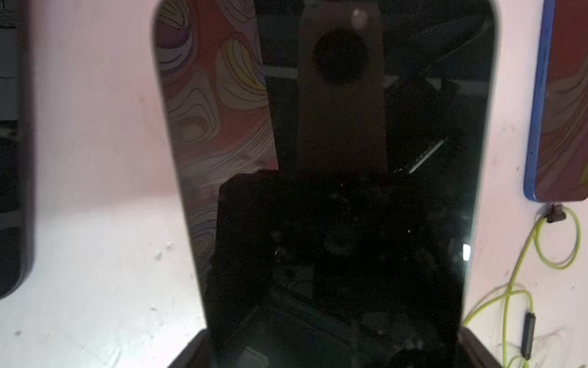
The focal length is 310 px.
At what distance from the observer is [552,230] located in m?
0.23

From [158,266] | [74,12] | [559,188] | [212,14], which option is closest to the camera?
[212,14]

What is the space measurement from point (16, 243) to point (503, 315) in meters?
0.29

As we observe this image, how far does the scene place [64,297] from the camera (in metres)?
0.14

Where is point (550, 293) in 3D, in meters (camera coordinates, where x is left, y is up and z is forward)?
(-0.217, -0.087, 0.243)

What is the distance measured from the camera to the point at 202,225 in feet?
0.29

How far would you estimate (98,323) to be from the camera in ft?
0.47

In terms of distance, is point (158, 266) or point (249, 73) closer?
point (249, 73)

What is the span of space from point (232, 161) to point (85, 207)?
3.31 inches

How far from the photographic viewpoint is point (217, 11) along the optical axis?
7.2 cm

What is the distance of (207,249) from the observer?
0.09 meters

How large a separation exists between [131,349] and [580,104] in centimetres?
31.9

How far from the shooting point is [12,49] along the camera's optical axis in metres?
0.11

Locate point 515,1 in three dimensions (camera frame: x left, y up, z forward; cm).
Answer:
(-14.9, 11.5, 18.9)

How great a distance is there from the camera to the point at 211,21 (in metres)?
0.07

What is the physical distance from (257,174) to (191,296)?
94 mm

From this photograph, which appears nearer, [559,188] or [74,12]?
[74,12]

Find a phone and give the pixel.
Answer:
(330, 139)
